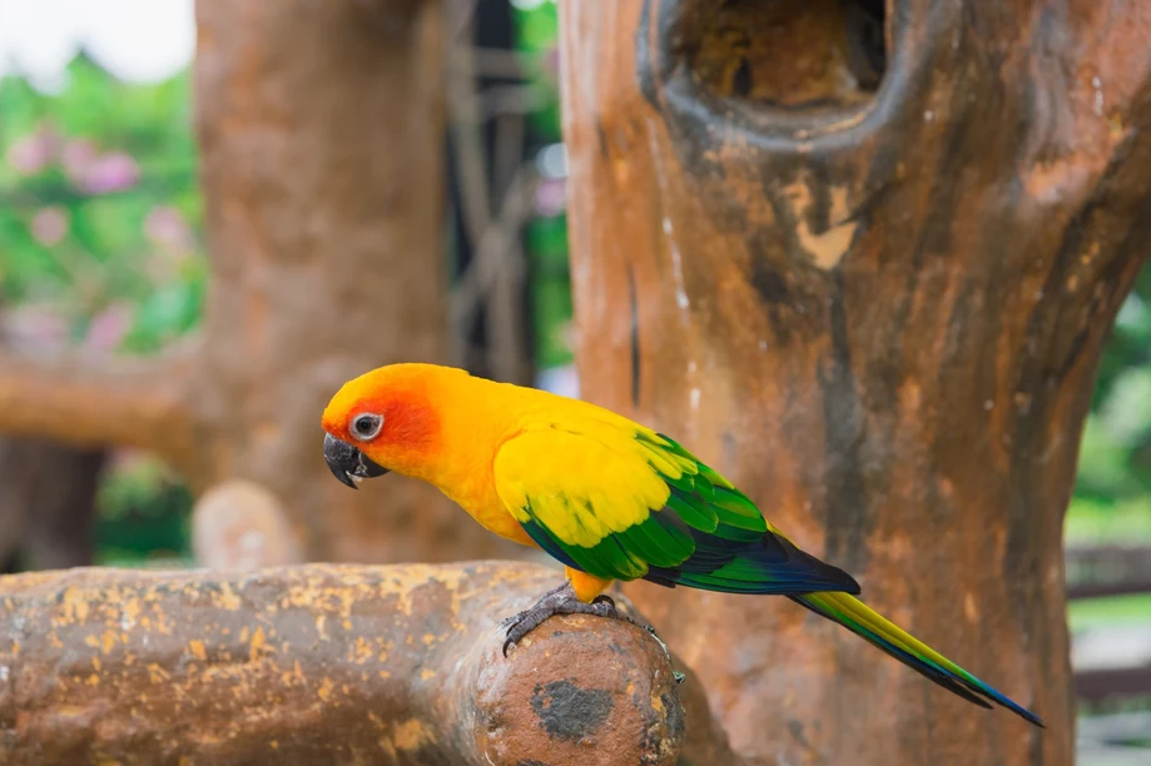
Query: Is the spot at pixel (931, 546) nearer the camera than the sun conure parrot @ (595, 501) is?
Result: no
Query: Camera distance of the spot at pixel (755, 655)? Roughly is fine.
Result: 87 centimetres
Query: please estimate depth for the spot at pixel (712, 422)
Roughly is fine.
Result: 88 centimetres
